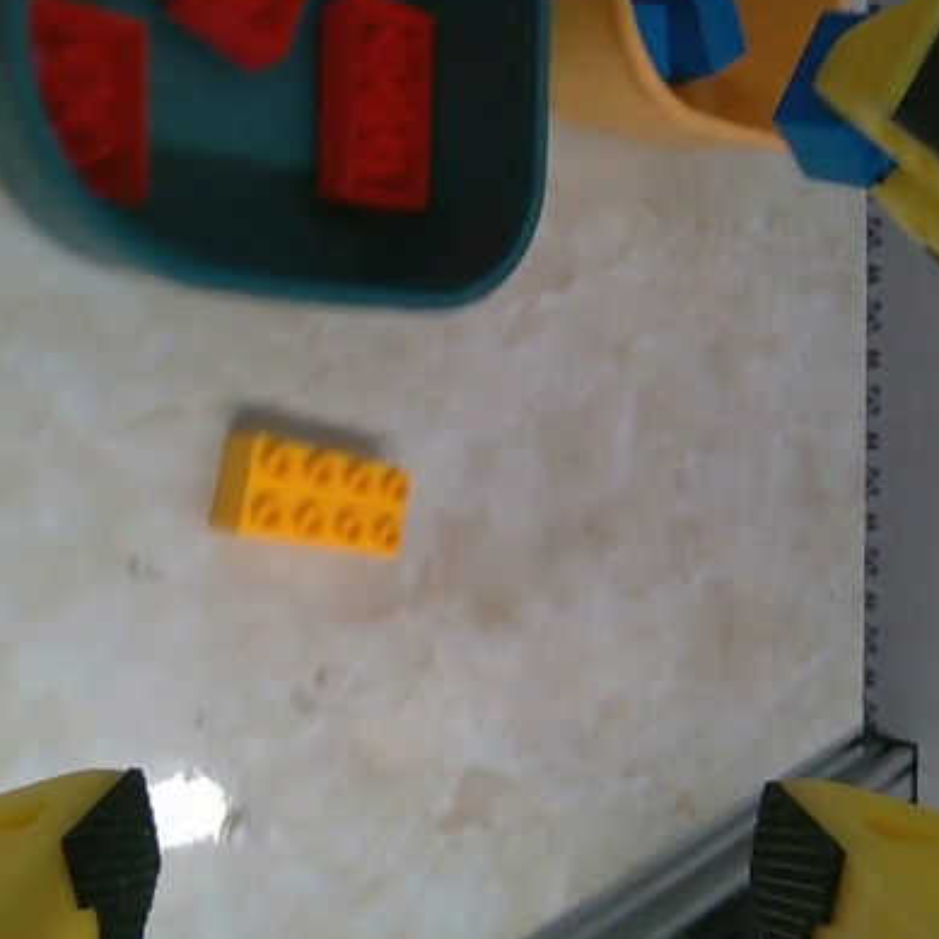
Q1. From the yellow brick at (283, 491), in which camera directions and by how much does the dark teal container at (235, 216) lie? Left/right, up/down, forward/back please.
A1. Left 0.6 inches, up 3.4 inches, forward 0.0 inches.

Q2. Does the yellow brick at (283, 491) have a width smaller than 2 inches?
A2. Yes.

